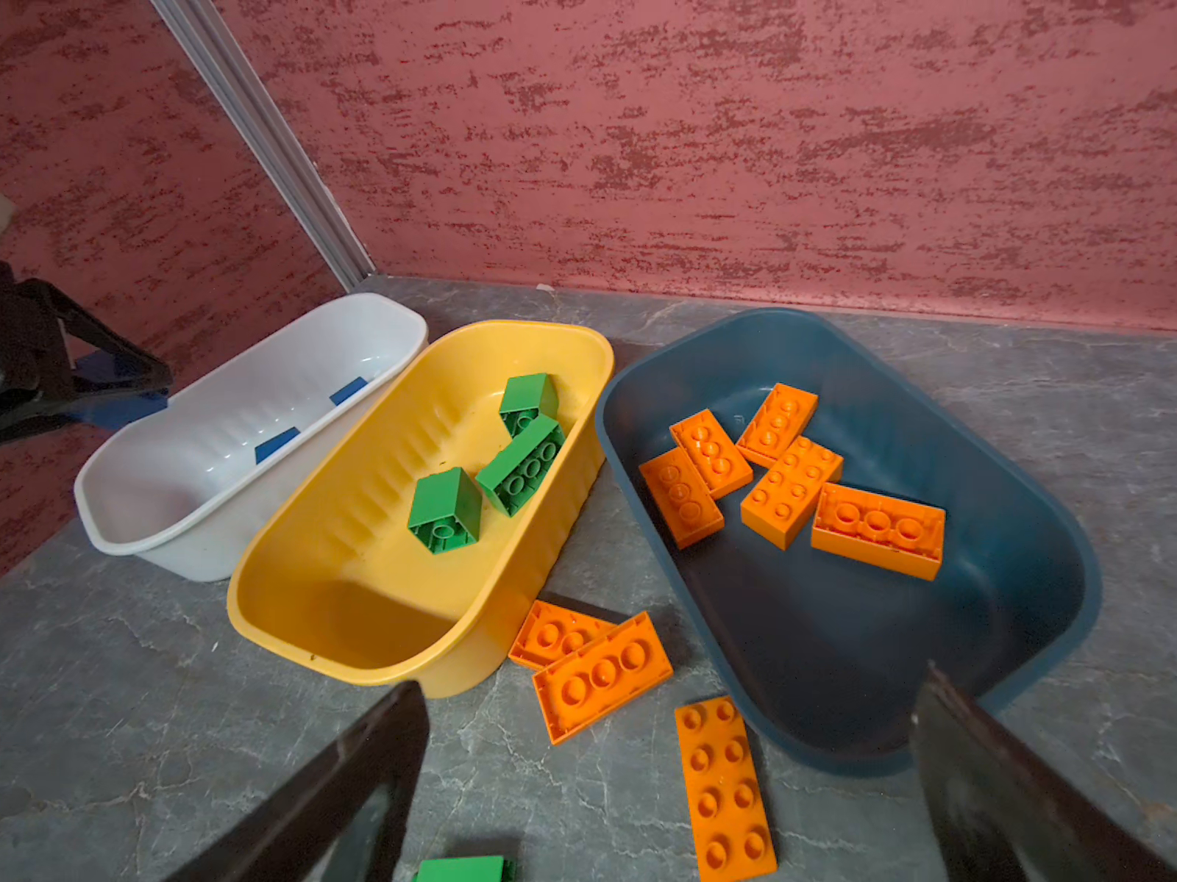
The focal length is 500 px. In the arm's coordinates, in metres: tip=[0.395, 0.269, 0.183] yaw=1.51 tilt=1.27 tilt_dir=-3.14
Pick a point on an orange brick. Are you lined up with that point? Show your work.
Orange brick: pixel (722, 787)
Going straight down, the gripper lands at: (736, 848)
Offset right in the image ≈ -0.004 m
Offset up in the image ≈ 0.021 m
Image right, in the arm's axes = (cos(yaw), sin(yaw)) = (cos(1.51), sin(1.51)) = (0.061, 0.998)
Image up, in the arm's axes = (-sin(yaw), cos(yaw)) = (-0.998, 0.061)
Move = offset right · image right + offset up · image up = -0.004 · (0.061, 0.998) + 0.021 · (-0.998, 0.061) = (-0.021, -0.003) m
Target = tip + move = (0.395, 0.269) + (-0.021, -0.003) = (0.374, 0.266) m
Length of the move = √((-0.021)² + (-0.003)²) = 0.021 m
Lined up (within 0.02 m)? 0.021 ≥ 0.02, so no
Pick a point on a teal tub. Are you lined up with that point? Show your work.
Teal tub: pixel (1036, 611)
Going straight down, the gripper lands at: (736, 848)
Offset right in the image ≈ 0.146 m
Offset up in the image ≈ 0.074 m
Image right, in the arm's axes = (cos(yaw), sin(yaw)) = (cos(1.51), sin(1.51)) = (0.061, 0.998)
Image up, in the arm's axes = (-sin(yaw), cos(yaw)) = (-0.998, 0.061)
Move = offset right · image right + offset up · image up = 0.146 · (0.061, 0.998) + 0.074 · (-0.998, 0.061) = (-0.065, 0.150) m
Target = tip + move = (0.395, 0.269) + (-0.065, 0.150) = (0.330, 0.419) m
Length of the move = √((-0.065)² + 0.150²) = 0.163 m
Lined up (within 0.02 m)? 0.163 ≥ 0.02, so no
